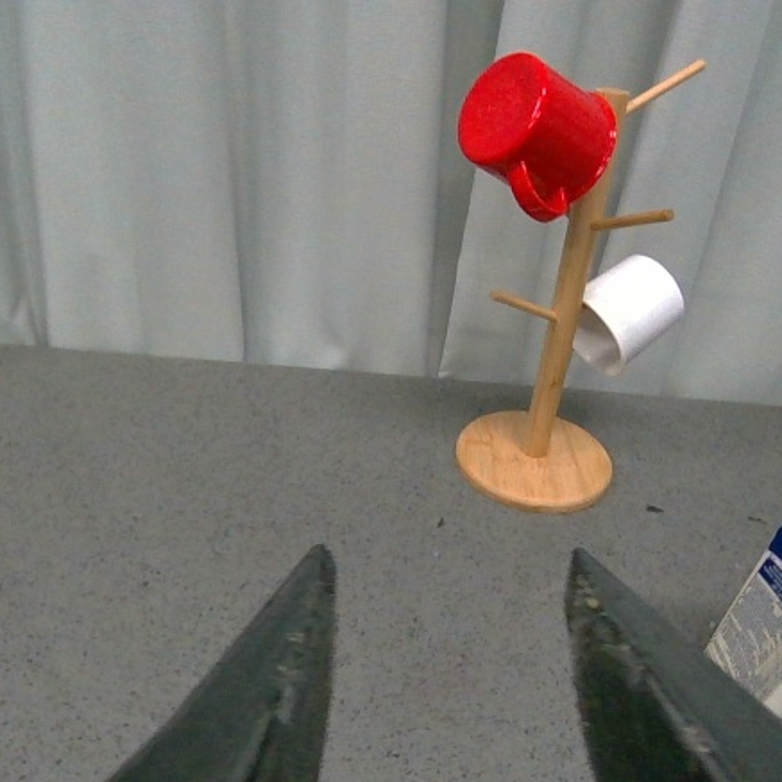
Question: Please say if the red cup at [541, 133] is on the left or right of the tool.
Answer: right

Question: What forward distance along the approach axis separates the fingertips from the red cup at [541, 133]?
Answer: approx. 35.1 cm

